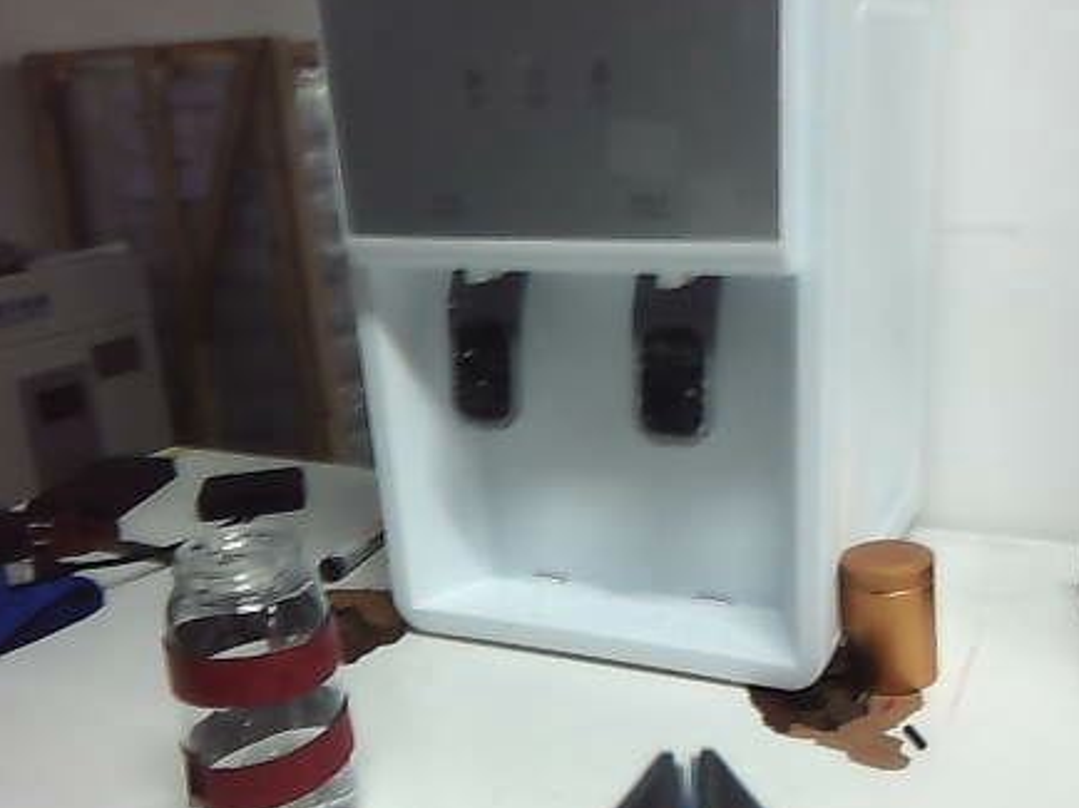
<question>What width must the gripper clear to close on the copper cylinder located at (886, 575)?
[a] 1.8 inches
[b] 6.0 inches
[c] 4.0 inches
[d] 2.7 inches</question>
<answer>a</answer>
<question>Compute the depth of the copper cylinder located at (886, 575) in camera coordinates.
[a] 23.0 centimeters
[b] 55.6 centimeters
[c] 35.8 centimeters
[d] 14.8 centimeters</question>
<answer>b</answer>
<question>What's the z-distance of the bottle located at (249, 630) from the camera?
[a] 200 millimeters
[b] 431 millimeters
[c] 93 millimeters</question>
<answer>b</answer>
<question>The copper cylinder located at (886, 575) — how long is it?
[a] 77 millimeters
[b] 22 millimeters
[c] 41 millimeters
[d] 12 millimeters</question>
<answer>a</answer>
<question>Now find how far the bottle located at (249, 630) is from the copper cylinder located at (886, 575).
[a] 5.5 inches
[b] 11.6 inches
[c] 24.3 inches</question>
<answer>b</answer>
